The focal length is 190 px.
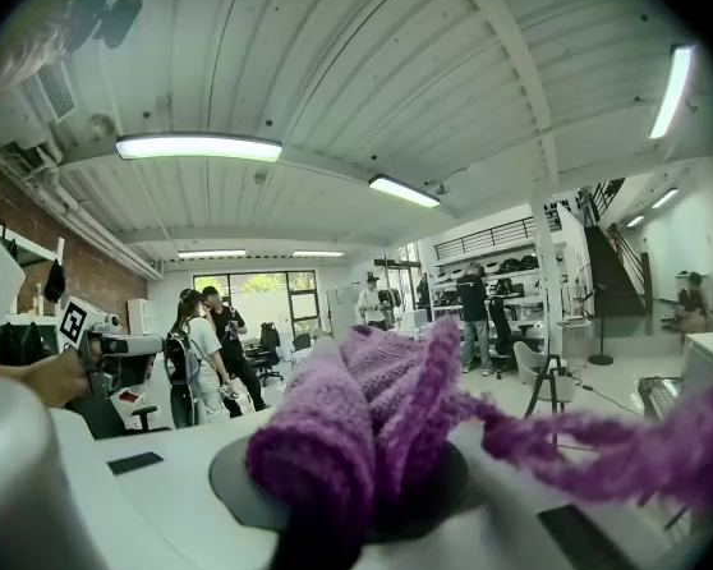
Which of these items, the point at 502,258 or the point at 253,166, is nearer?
the point at 253,166

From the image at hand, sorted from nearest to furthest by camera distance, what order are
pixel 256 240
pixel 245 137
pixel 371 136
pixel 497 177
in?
pixel 245 137, pixel 371 136, pixel 497 177, pixel 256 240

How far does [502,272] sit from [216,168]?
4.510 m

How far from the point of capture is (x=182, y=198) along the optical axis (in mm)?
2042

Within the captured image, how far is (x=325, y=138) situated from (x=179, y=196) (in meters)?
2.124

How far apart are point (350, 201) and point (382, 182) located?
1.215m

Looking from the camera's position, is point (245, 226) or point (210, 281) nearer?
point (245, 226)

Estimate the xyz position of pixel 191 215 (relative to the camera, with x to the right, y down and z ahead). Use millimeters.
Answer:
(-2686, -1219, 2495)

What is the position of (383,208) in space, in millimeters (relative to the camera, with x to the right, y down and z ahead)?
(541, -1480, 3674)

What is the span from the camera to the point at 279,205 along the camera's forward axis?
9.715ft

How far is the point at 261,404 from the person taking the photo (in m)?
2.195

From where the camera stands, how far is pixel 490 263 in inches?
130.38

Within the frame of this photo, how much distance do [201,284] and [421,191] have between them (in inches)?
226.15

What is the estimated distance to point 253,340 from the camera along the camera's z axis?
4.952 metres

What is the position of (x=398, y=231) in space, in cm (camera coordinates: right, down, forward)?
(110.9, -141.6, 508.8)

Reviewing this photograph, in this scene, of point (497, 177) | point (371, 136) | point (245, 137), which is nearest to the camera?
point (245, 137)

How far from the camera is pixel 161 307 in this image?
3.763 metres

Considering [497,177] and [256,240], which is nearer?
[497,177]

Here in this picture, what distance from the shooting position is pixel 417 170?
2.602 meters

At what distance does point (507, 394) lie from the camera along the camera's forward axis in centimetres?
194.2

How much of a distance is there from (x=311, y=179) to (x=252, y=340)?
455.8 cm

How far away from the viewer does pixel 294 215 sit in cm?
342.1

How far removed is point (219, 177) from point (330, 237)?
9.147 feet
